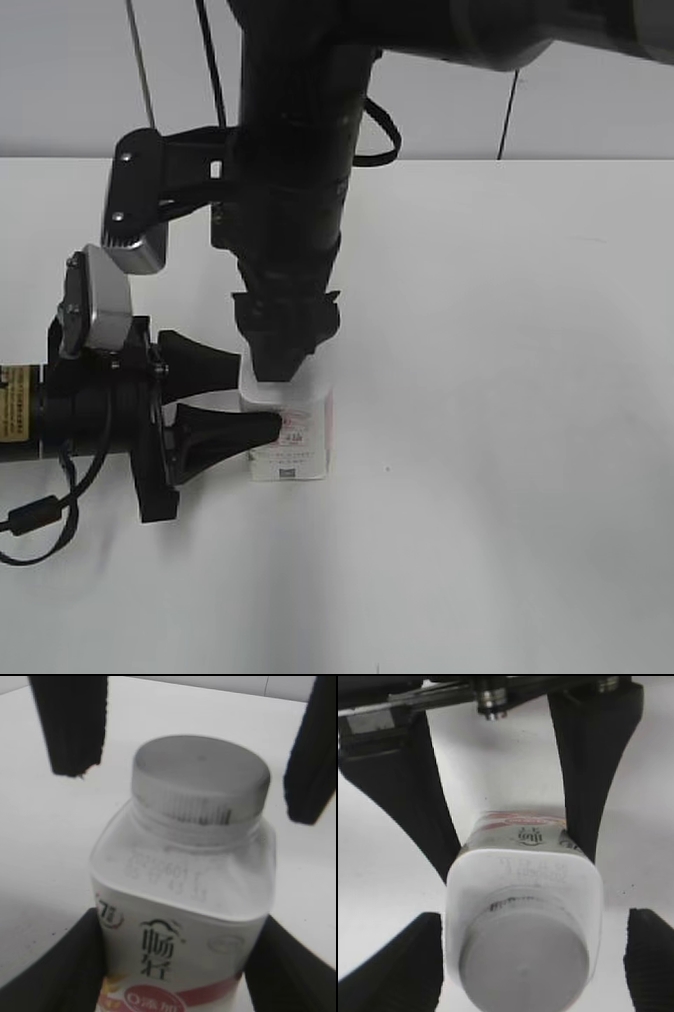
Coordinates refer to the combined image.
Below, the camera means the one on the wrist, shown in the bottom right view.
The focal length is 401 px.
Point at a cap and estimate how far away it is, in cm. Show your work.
Location: (522, 971)
Opposite edges: (460, 975), (585, 948)
Size in pixels = √((585 - 460)² + (975 - 948)²) = 128 px
True size ≈ 3.6 cm
Depth = focal length × true size / size in pixels = 401 × 3.6 / 128 = 11.3 cm
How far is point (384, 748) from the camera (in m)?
0.122
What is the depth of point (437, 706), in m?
0.136
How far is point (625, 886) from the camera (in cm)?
24.3
